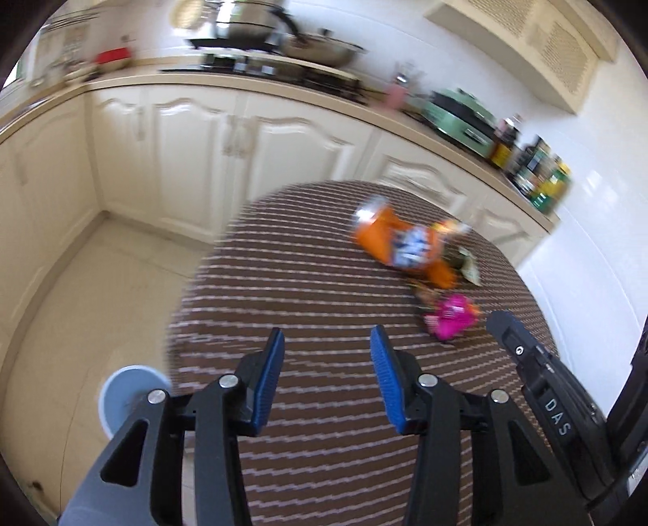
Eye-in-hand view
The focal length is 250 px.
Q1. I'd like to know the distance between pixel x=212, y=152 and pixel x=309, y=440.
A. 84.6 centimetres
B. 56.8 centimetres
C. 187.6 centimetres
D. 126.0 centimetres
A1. A.

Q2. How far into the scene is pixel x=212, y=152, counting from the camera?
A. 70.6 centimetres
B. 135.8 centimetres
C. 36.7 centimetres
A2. A.

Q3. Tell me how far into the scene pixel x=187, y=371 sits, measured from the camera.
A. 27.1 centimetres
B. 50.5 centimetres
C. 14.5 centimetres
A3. C.

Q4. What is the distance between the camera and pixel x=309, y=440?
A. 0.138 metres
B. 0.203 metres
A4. A.

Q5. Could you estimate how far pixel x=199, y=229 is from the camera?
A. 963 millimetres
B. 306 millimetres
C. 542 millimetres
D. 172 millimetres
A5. A.

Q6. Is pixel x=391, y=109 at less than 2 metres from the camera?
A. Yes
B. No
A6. A.

